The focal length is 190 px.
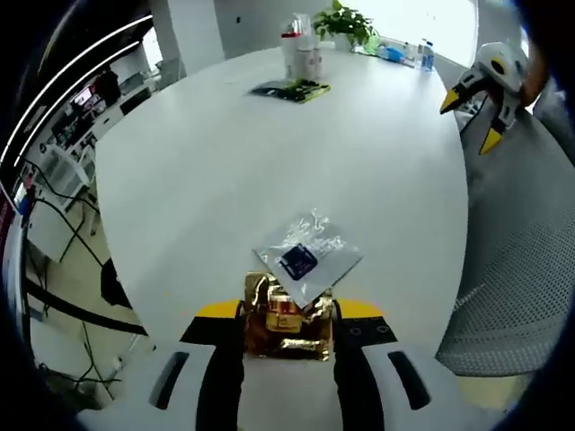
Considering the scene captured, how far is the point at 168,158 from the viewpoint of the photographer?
0.239m

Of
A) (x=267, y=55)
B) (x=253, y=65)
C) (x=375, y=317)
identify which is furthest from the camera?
(x=267, y=55)

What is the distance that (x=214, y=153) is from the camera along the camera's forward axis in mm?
226

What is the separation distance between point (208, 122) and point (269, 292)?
0.298 metres

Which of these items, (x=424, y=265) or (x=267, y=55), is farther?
(x=267, y=55)

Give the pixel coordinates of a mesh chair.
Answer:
[512,268]

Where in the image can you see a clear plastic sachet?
(307, 253)

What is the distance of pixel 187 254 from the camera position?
0.150 m

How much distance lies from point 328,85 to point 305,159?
0.849 feet

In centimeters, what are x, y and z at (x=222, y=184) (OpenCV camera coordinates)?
(-7.3, -3.3, 19.3)

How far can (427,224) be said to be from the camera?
147 mm

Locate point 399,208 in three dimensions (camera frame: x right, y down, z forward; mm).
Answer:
(102, -6, 159)

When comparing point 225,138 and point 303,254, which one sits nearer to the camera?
point 303,254

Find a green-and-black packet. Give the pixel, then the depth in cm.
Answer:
(289, 88), 33.0 cm

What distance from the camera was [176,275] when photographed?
5.46 inches

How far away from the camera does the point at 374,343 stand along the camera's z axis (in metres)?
0.063

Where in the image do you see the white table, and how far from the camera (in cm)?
(225, 171), 20.5 cm

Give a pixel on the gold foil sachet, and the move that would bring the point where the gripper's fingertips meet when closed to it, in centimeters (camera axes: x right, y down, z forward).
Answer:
[286, 320], offset (-0.1, 2.1, -0.9)

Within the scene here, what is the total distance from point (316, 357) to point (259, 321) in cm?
4.7

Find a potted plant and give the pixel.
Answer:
(346, 20)

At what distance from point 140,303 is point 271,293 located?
0.130 m

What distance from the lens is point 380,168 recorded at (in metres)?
0.190

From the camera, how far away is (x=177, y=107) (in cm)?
38.1
